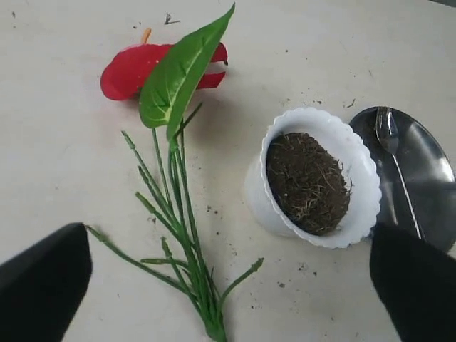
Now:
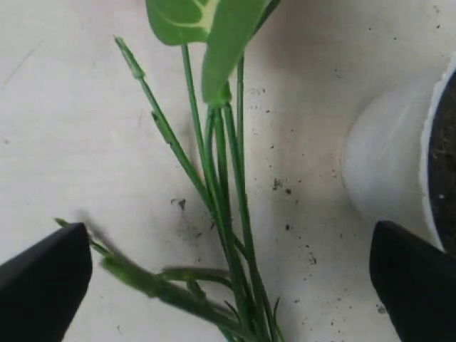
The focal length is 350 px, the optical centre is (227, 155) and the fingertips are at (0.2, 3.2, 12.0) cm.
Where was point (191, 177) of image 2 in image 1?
[159, 203]
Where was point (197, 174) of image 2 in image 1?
[162, 200]
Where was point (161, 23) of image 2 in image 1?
[146, 119]
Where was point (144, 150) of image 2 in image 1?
[132, 191]
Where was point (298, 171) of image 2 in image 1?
[220, 200]
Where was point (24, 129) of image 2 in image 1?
[66, 181]
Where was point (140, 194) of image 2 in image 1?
[129, 215]
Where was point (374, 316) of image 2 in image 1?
[277, 289]
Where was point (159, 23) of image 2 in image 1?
[145, 119]
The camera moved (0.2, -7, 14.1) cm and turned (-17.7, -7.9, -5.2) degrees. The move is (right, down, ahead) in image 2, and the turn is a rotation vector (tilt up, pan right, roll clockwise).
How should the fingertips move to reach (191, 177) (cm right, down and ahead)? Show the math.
In image 1: (159, 203)
Lens distortion: small
Corrected for the turn = (159, 203) rotated by (17.7, 7.9, 5.2) degrees = (209, 90)
Parallax in y = 90 - 177 = -87 px
Pixels from centre = 90 - 155 = -65 px
Depth = (focal length × move down - pixels from centre × move ahead) / parallax = (350 × (-7) - (-65) × 14.1) / (-87) = (-2450 - (-916.5)) / (-87) = -1533.5 / (-87) = 17.6 cm
Right of the camera = (x - centre x) × depth / focal length = (191 - 227) × 17.6 / 350 = -1.8 cm
Down from the camera = (y - centre y) × depth / focal length = (177 - 155) × 17.6 / 350 = 1.1 cm
Offset = (right, down, depth) - fingertips = (-1.8, 1.1, 17.6) - (0.2, 3.2, 12.0) = (-2.0, -2.1, 5.6) cm
If I closed now, would that point be between the fingertips? no
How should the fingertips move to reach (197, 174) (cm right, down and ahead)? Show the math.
In image 1: (162, 200)
Lens distortion: small
Corrected for the turn = (162, 200) rotated by (17.7, 7.9, 5.2) degrees = (212, 87)
Parallax in y = 87 - 174 = -87 px
Pixels from centre = 87 - 155 = -68 px
Depth = (focal length × move down - pixels from centre × move ahead) / parallax = (350 × (-7) - (-68) × 14.1) / (-87) = (-2450 - (-958.8)) / (-87) = -1491.2 / (-87) = 17.1 cm
Right of the camera = (x - centre x) × depth / focal length = (197 - 227) × 17.1 / 350 = -1.5 cm
Down from the camera = (y - centre y) × depth / focal length = (174 - 155) × 17.1 / 350 = 0.9 cm
Offset = (right, down, depth) - fingertips = (-1.5, 0.9, 17.1) - (0.2, 3.2, 12.0) = (-1.7, -2.3, 5.1) cm
If I closed now, would that point be between the fingertips? no
